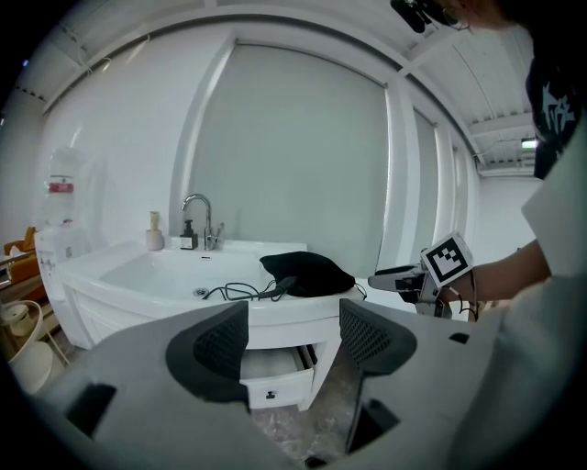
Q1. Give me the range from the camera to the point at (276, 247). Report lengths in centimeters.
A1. 74.8 cm

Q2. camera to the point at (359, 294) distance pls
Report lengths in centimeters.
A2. 34.1 cm

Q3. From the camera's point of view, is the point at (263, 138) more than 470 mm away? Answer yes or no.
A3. yes

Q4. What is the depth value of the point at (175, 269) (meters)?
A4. 0.516 m

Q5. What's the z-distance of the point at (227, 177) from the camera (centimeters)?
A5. 76.4 cm

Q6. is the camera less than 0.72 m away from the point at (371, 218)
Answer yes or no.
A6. no

